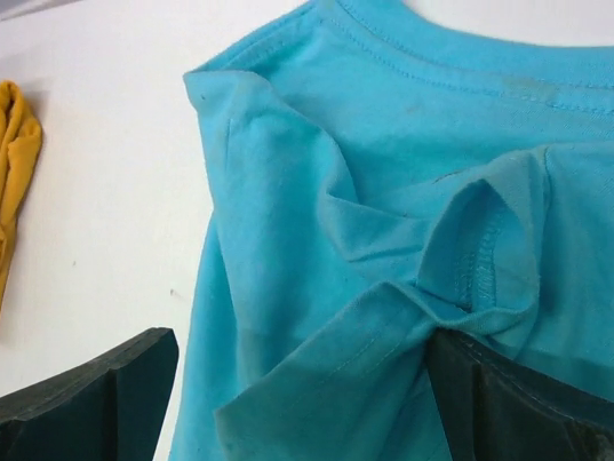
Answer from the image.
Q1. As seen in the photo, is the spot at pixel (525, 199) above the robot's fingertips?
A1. yes

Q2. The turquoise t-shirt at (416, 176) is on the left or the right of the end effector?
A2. right

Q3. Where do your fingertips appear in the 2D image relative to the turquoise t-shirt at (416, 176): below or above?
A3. below

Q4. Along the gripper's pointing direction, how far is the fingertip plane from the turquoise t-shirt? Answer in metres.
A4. approx. 0.048 metres

